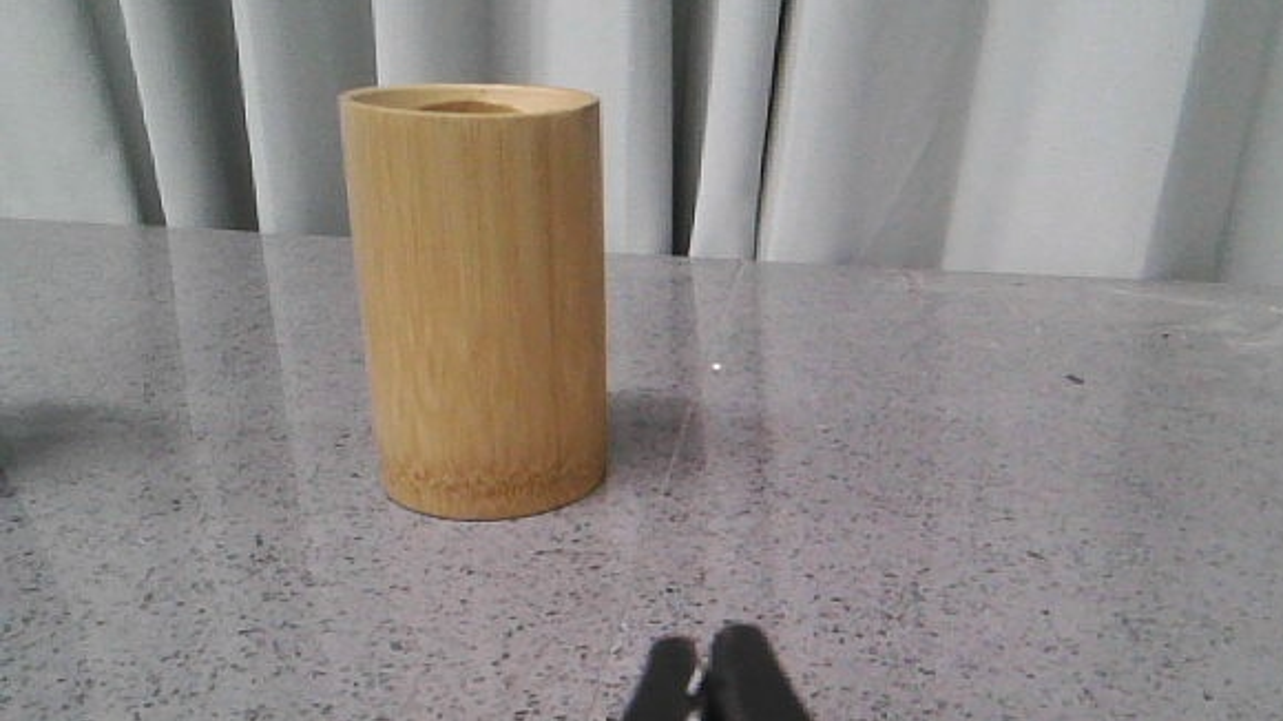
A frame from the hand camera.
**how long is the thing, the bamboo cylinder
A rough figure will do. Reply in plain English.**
The actual length of the bamboo cylinder is close to 15 centimetres.

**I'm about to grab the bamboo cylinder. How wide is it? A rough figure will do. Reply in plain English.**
The bamboo cylinder is roughly 8 centimetres across.

